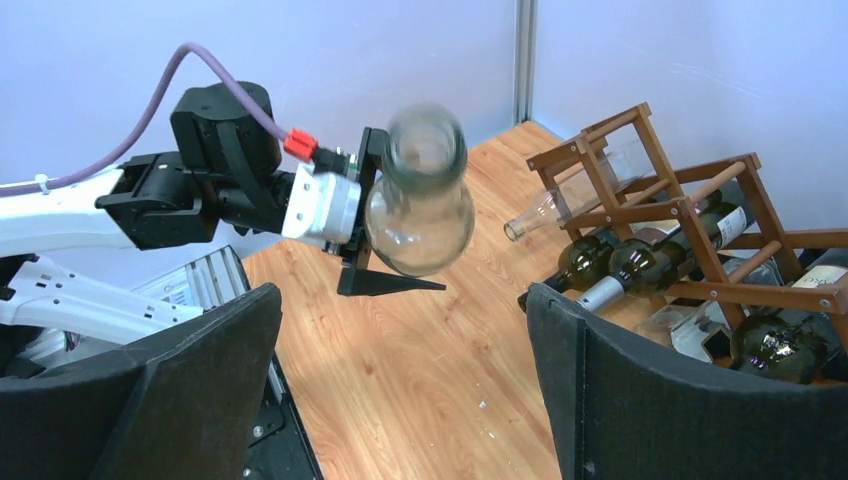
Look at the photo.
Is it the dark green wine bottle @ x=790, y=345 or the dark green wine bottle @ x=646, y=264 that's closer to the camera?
dark green wine bottle @ x=790, y=345
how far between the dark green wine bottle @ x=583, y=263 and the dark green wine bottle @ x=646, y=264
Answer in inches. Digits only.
4.3
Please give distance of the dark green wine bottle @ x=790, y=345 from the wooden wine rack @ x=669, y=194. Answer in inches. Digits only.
9.8
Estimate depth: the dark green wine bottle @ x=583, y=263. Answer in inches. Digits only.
23.5
